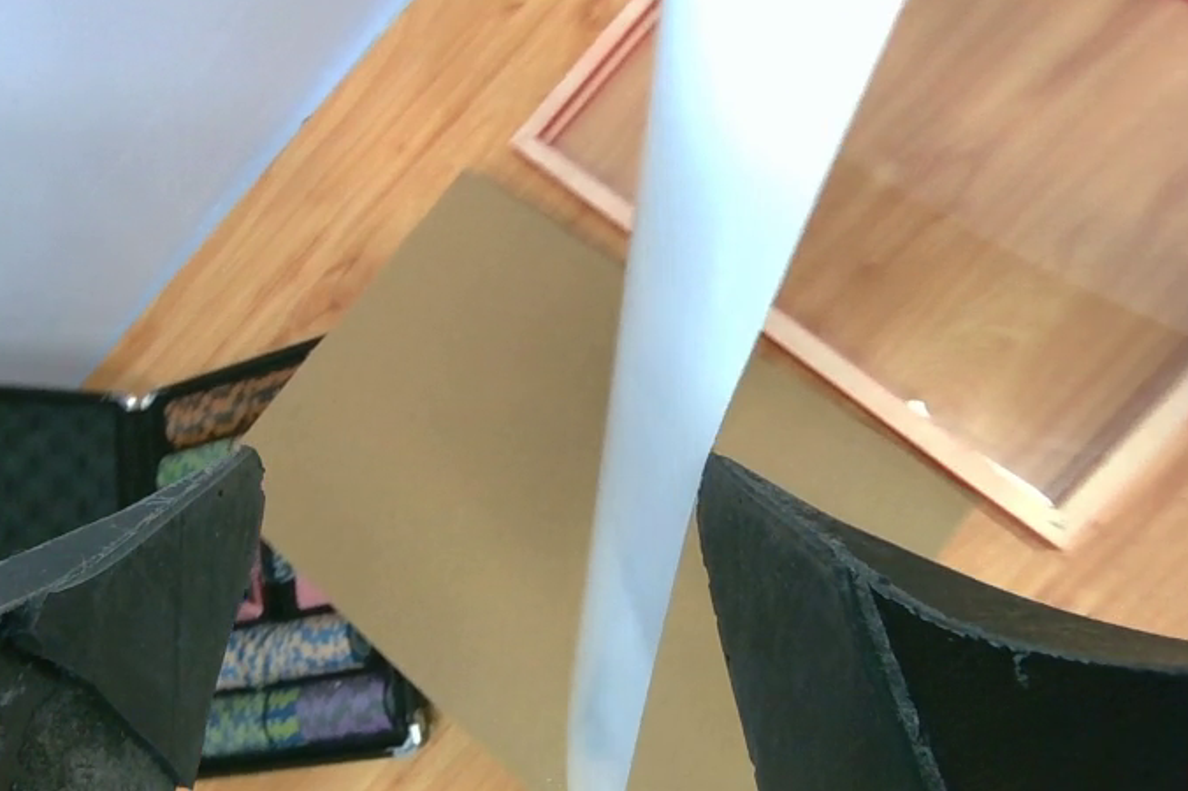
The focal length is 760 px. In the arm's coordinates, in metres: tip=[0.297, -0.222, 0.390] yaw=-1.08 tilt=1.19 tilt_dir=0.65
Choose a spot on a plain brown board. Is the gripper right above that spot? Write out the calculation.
Plain brown board: pixel (424, 440)
Where the gripper would land: (692, 553)
Gap right in the picture ≈ -0.172 m
Gap up in the picture ≈ 0.077 m
Picture right, in the arm's axes = (cos(yaw), sin(yaw)) = (cos(-1.08), sin(-1.08)) = (0.471, -0.882)
Picture up, in the arm's axes = (-sin(yaw), cos(yaw)) = (0.882, 0.471)
Move = gap right × picture right + gap up × picture up = -0.172 × (0.471, -0.882) + 0.077 × (0.882, 0.471) = (-0.013, 0.188) m
New position = tip + move = (0.297, -0.222) + (-0.013, 0.188) = (0.284, -0.034) m
Length of the move = √((-0.013)² + 0.188²) = 0.188 m
Lined up (within 0.02 m)? 0.188 ≥ 0.02, so no
